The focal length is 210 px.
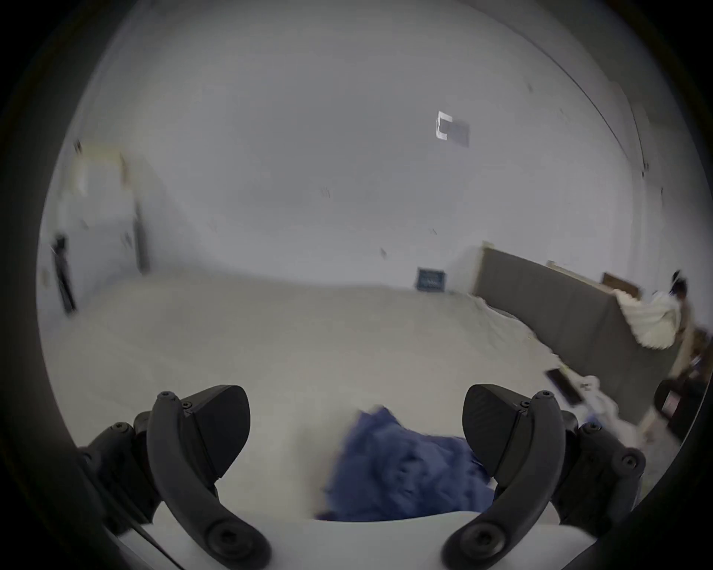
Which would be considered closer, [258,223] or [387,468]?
[387,468]

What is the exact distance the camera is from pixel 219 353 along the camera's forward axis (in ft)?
1.573

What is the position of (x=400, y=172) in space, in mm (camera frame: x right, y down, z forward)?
(231, -603, 1005)

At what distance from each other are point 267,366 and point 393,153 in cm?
111.6

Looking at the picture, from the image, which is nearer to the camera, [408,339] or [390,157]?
[408,339]

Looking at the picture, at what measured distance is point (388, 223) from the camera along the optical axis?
109.2cm

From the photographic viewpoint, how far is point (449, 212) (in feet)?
3.564

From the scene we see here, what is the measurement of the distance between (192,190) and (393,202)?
1.199 m

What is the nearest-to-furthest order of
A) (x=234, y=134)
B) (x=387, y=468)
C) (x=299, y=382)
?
(x=387, y=468), (x=299, y=382), (x=234, y=134)

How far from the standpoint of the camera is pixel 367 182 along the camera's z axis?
39.99 inches

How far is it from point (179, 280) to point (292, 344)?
89.4 cm

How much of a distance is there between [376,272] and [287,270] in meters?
0.501

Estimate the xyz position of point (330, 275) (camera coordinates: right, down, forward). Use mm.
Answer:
(-149, -59, 1162)

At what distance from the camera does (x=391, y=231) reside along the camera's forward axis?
3.632 feet

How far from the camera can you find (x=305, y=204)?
1.031 meters

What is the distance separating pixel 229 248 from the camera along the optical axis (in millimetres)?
1074

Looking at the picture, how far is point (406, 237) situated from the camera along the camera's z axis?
3.677 ft

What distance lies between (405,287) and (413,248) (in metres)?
0.230

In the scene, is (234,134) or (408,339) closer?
(408,339)

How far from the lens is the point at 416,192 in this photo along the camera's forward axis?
1045 millimetres

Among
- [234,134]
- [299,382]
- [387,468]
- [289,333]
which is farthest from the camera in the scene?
[234,134]

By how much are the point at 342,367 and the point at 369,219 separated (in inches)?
31.50

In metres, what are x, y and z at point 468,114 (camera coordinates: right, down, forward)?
(0.684, -1.049, 0.885)
